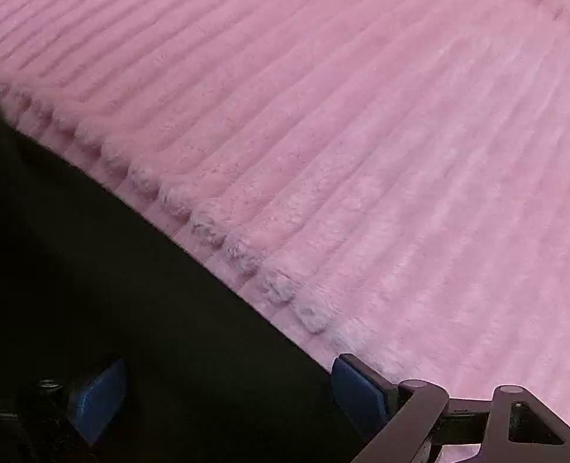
> is the spot at pixel (517, 171) behind the spot at pixel (382, 12) depth-wise
(yes/no)
no
> Relative to the camera, is the spot at pixel (493, 54) farther off than the spot at pixel (326, 309)? (yes/no)
yes
> how far away is the spot at pixel (424, 356) from the camera in this shot
Give it in centimetres.
16.1 cm
> Please determine how far apart the spot at pixel (326, 309) and the spot at pixel (546, 303) are. Give it in centimetres.
10.6 cm
> Calculate the distance from the spot at pixel (493, 54) to the spot at pixel (424, 356). Give it in centimetres.
19.4 cm
> How far from the camera would you say the spot at pixel (546, 303) is? Give it in centimetres.
17.8 cm
> Any idea how far the spot at pixel (535, 372) is from the spot at pixel (382, 12)? Give it in centimetres.
21.6 cm
